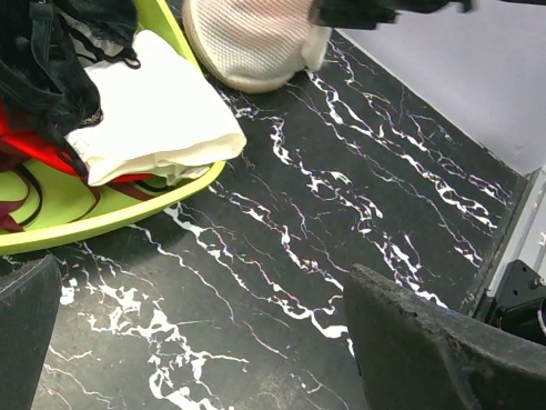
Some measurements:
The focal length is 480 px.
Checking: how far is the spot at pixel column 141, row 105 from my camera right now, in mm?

410 millimeters

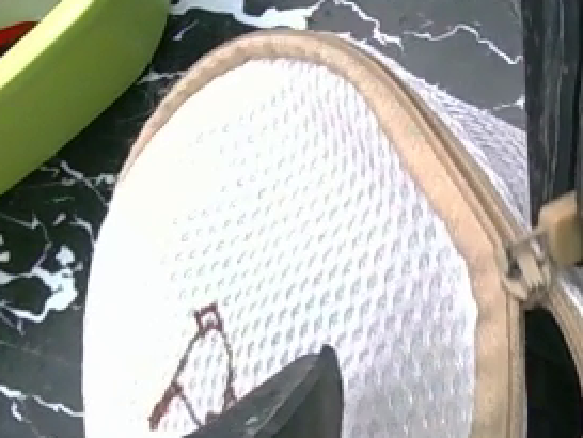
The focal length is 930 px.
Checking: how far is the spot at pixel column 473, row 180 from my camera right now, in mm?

140 millimeters

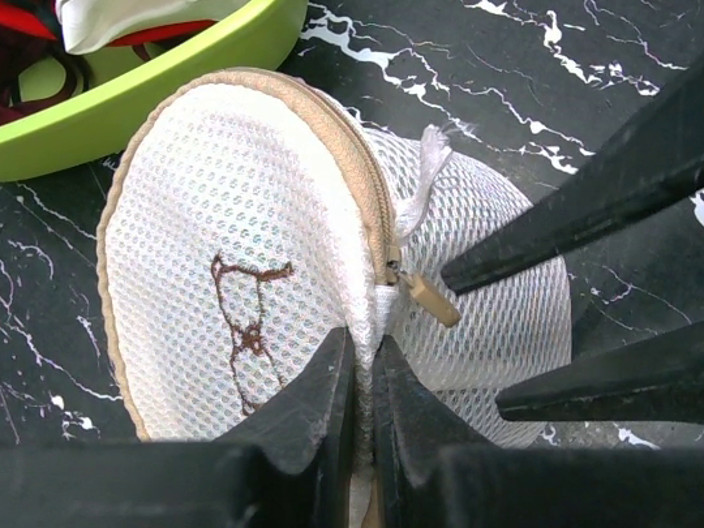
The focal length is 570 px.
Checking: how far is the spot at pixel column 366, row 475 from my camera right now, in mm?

127 millimeters

